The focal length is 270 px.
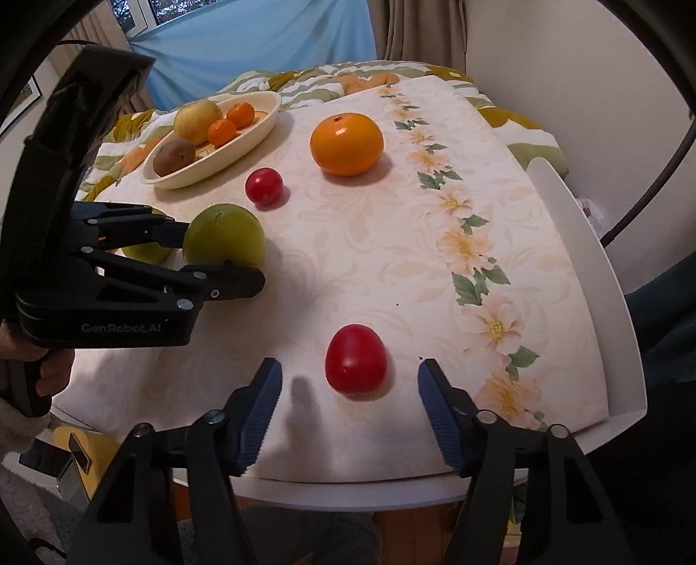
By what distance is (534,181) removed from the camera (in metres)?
0.16

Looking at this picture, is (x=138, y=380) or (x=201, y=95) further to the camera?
(x=201, y=95)

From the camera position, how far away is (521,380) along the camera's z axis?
0.12 meters

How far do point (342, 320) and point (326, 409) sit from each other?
1.98 inches

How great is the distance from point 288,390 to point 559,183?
0.22m

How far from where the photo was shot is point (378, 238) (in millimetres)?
174

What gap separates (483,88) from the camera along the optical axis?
795mm

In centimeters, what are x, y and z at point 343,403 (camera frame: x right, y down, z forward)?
(-0.3, 5.5, 13.0)

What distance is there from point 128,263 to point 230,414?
3.13 inches

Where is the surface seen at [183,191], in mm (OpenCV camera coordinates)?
(-185, -117, 240)

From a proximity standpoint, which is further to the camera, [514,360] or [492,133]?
[492,133]

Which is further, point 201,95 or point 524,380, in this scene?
point 201,95

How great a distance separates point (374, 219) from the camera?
0.18 meters

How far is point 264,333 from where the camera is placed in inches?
6.04

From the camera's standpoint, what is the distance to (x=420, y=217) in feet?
0.58

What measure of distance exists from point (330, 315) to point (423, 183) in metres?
0.13

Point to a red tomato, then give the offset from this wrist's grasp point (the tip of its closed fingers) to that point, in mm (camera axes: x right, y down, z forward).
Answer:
(356, 360), offset (2, -8, -12)

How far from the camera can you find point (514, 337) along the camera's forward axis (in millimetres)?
129
